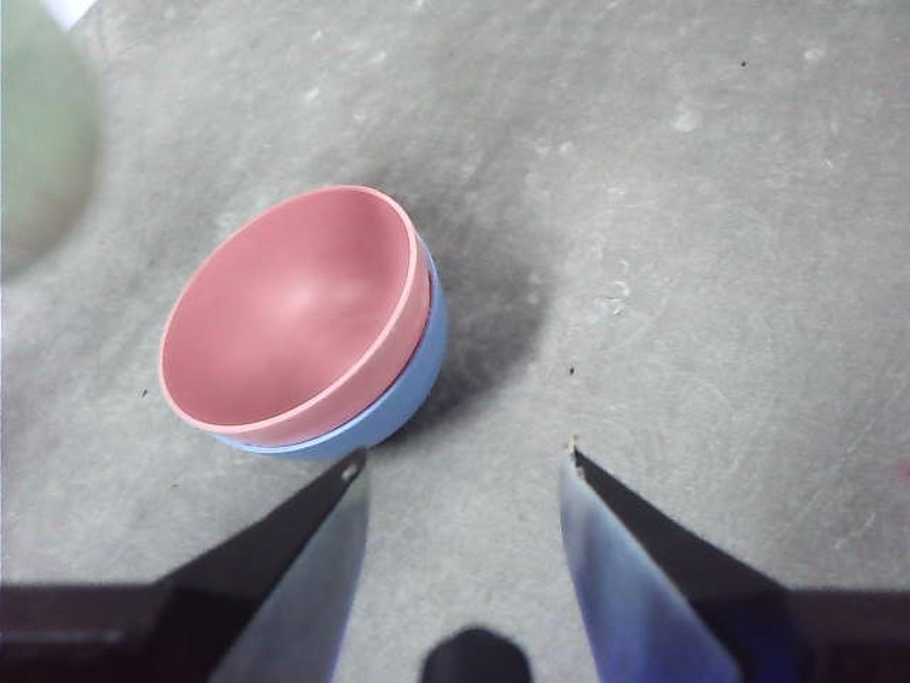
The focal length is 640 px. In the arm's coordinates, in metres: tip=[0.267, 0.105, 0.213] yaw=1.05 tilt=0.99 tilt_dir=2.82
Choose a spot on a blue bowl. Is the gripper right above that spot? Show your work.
Blue bowl: pixel (393, 409)
Where the gripper would land: (592, 652)
Gap right in the picture ≈ -0.078 m
Gap up in the picture ≈ 0.100 m
Picture right, in the arm's axes = (cos(yaw), sin(yaw)) = (cos(1.05), sin(1.05)) = (0.498, 0.867)
Picture up, in the arm's axes = (-sin(yaw), cos(yaw)) = (-0.867, 0.498)
Move = gap right × picture right + gap up × picture up = -0.078 × (0.498, 0.867) + 0.100 × (-0.867, 0.498) = (-0.126, -0.018) m
New position = tip + move = (0.267, 0.105) + (-0.126, -0.018) = (0.141, 0.087) m
Length of the move = √((-0.126)² + (-0.018)²) = 0.127 m
Lined up (within 0.02 m)? 0.127 ≥ 0.02, so no
